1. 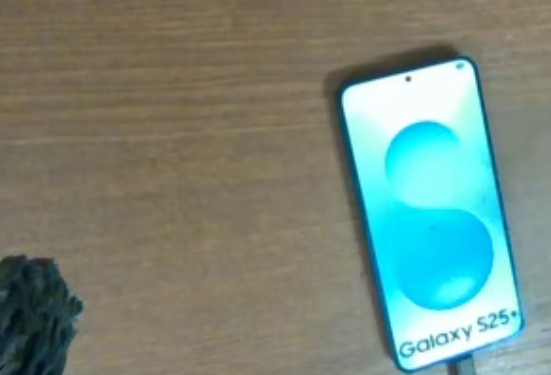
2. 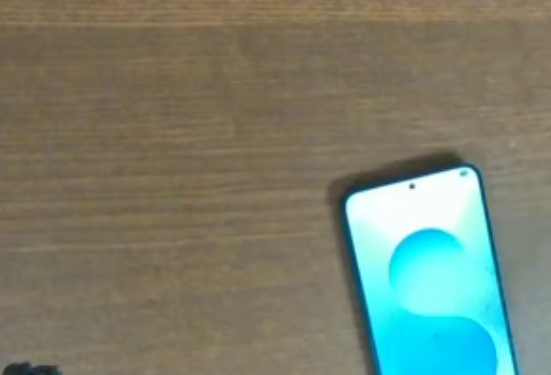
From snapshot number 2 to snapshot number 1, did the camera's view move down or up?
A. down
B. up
A
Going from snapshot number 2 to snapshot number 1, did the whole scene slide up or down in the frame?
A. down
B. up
B
